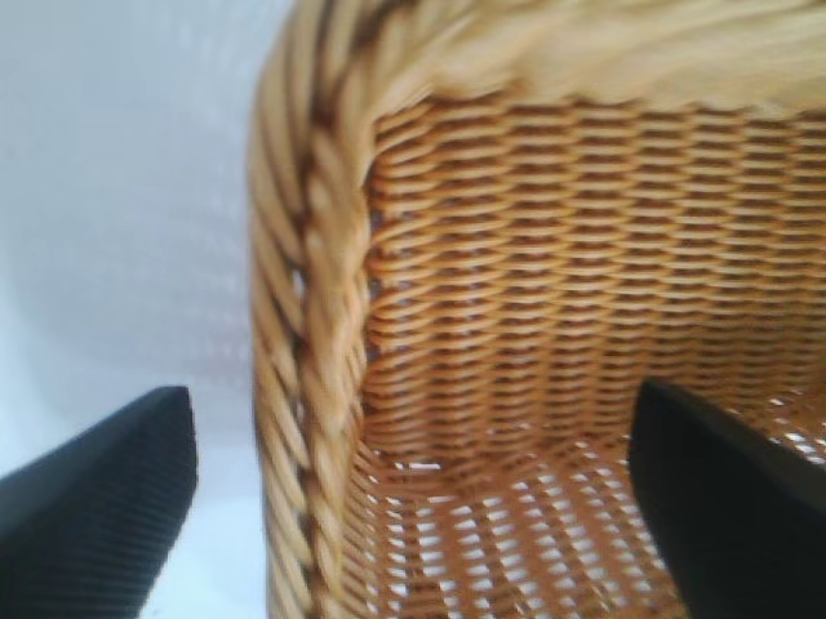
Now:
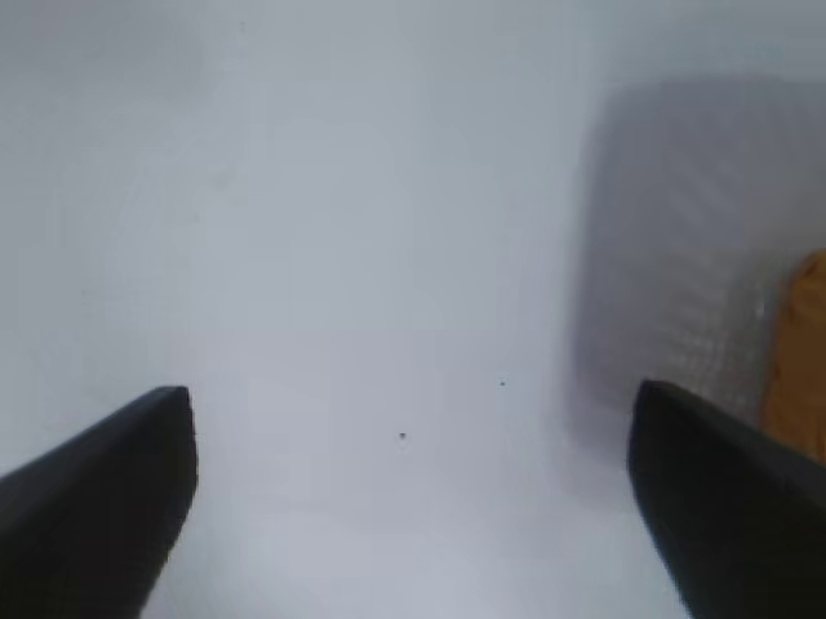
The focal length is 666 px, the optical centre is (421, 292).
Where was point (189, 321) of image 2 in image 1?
out of view
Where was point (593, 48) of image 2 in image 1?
out of view
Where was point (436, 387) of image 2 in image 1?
out of view
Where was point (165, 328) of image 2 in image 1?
out of view
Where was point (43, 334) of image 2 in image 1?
out of view
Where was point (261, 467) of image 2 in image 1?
out of view
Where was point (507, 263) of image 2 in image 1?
out of view
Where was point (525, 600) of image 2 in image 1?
out of view
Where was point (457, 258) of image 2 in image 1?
out of view
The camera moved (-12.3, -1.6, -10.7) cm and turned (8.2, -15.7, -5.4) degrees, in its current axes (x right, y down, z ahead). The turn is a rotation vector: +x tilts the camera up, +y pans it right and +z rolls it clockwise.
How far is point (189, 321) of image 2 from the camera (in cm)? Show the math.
Match in image 1: out of view, so can't triangulate
Depth ~ 29.0 cm
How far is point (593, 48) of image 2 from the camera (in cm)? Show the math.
Match in image 1: out of view, so can't triangulate
Depth ~ 27.0 cm
